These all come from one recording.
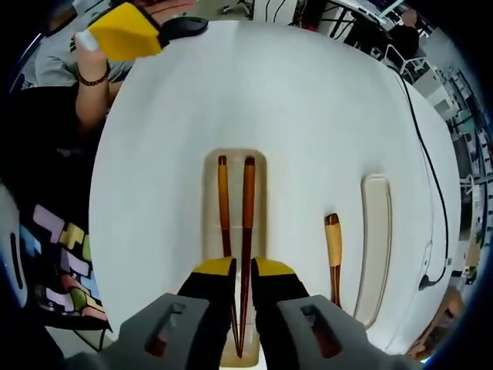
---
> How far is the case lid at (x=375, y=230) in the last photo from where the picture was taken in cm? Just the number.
14.3
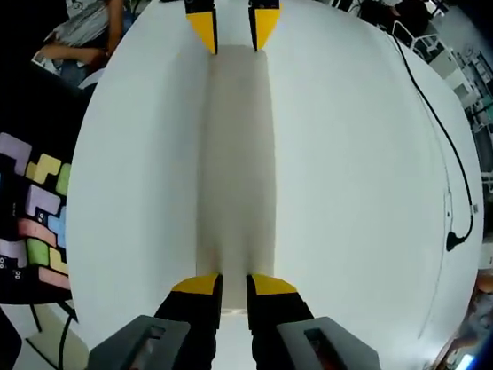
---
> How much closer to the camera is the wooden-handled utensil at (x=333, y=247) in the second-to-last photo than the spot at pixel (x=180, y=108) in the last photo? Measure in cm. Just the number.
3.1
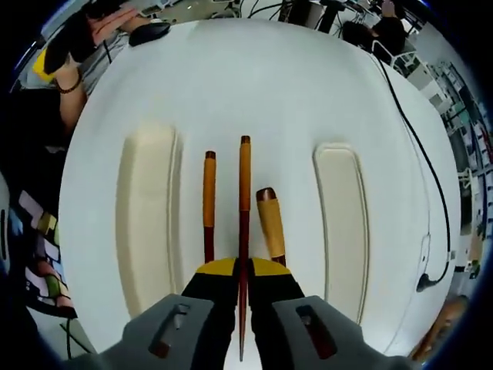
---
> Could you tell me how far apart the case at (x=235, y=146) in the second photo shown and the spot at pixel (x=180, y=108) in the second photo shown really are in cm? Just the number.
8.2
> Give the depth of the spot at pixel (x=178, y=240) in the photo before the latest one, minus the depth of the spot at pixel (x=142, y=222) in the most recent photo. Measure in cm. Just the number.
2.6
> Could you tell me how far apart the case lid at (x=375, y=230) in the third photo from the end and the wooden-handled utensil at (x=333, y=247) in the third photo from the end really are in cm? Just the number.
7.1
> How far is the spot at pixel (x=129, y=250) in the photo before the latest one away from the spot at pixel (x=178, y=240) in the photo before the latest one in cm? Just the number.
5.0
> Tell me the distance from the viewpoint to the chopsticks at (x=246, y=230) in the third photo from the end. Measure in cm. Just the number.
13.9
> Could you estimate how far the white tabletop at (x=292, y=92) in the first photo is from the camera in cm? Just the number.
16.6
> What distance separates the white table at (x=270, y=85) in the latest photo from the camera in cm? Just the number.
15.6
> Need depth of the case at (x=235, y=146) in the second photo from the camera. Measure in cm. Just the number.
13.1
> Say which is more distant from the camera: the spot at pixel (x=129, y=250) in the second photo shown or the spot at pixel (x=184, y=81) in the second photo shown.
spot at pixel (x=184, y=81) in the second photo shown
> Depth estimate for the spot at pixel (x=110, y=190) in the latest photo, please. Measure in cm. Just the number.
12.3
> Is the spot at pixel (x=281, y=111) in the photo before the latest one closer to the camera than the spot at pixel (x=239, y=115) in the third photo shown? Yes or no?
no
